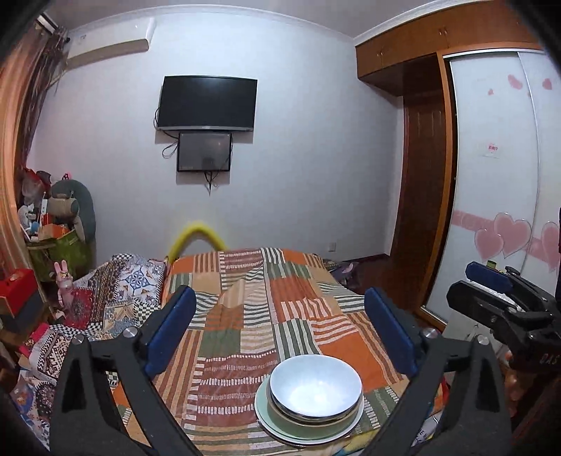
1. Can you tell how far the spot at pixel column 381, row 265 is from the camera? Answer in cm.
237.8 centimetres
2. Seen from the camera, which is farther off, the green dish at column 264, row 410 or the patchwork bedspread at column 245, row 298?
the patchwork bedspread
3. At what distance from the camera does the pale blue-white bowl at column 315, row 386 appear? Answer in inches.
11.5 inches
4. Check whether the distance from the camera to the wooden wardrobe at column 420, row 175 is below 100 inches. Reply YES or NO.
YES
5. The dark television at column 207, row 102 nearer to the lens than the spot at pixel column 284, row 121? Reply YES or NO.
YES
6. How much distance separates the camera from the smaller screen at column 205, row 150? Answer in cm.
140.1 centimetres
